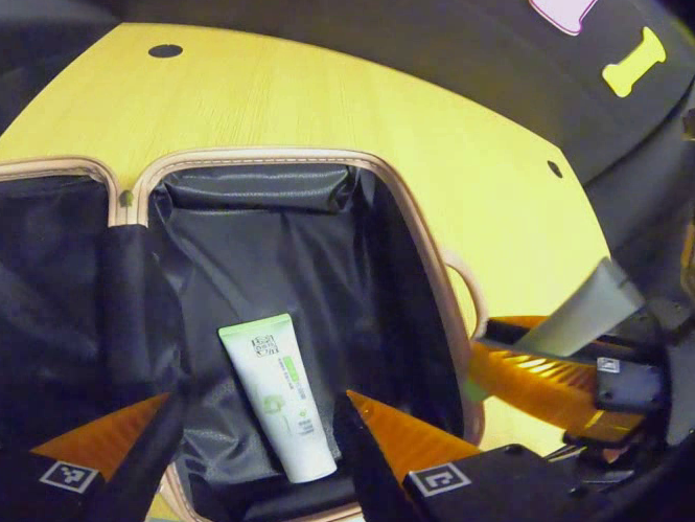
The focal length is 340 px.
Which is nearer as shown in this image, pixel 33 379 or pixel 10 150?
pixel 33 379

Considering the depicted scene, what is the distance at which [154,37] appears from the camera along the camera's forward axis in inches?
14.97

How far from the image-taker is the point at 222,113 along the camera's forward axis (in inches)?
14.11

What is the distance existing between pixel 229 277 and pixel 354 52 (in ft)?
1.811

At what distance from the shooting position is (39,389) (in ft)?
0.454

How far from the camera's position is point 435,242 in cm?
26.8

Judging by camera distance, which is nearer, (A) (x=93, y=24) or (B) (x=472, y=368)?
(B) (x=472, y=368)

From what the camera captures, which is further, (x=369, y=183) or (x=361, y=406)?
(x=369, y=183)

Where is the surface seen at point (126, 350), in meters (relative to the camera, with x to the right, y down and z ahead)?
(-0.122, 0.061, 0.154)

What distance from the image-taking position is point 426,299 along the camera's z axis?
0.260 meters

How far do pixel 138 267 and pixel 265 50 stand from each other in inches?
19.67

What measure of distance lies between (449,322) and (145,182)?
0.834 feet

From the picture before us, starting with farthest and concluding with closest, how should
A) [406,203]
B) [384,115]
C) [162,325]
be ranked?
[384,115] > [406,203] > [162,325]

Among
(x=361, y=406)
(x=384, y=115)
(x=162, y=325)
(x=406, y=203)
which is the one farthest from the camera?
(x=384, y=115)

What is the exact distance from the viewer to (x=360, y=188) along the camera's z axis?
313 mm

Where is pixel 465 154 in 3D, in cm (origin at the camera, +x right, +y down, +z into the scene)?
(21.4, -20.0, 53.0)

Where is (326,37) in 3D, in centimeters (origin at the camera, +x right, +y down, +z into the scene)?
(-0.7, -45.9, 48.5)

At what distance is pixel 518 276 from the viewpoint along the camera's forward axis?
450mm

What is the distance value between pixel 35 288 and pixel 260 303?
17.9 cm

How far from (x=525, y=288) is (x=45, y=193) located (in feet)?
1.883

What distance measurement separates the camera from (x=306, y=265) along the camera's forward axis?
0.958 ft

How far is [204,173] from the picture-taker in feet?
0.784

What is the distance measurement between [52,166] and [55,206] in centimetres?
3.8
